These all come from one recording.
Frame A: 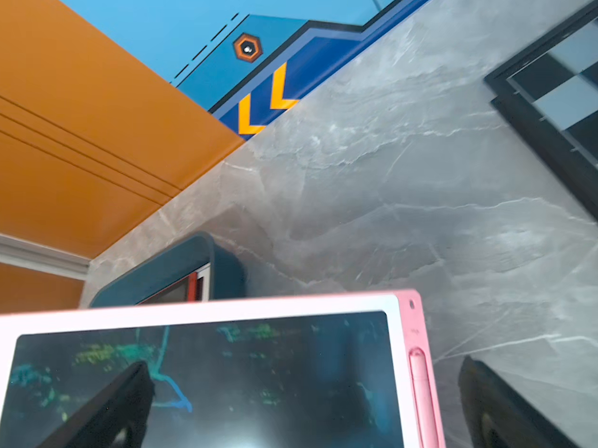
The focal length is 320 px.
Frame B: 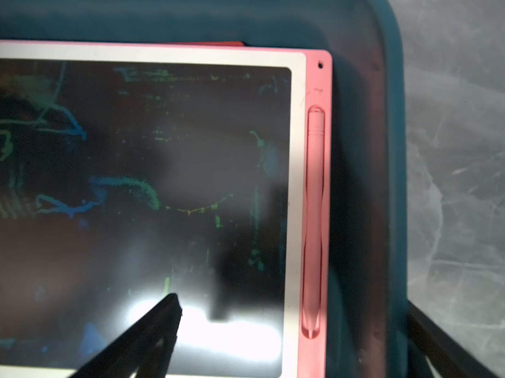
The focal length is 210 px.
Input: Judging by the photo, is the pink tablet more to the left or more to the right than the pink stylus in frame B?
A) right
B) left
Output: B
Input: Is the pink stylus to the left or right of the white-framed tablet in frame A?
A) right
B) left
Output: A
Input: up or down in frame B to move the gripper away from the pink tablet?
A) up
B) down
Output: B
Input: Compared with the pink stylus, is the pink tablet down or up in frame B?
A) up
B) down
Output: A
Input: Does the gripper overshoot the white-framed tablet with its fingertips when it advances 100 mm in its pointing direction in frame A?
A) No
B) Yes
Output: B
